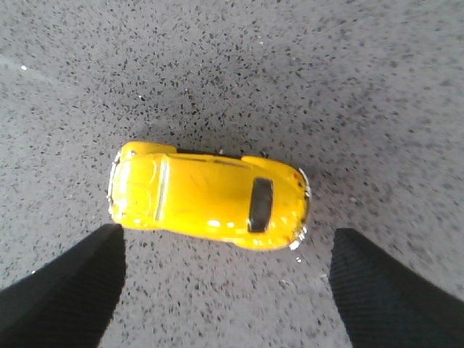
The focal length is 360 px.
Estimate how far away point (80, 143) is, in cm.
22.6
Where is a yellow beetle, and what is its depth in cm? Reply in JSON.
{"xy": [249, 201], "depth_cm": 17.1}
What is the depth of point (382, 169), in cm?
19.2
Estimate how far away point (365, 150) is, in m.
0.20
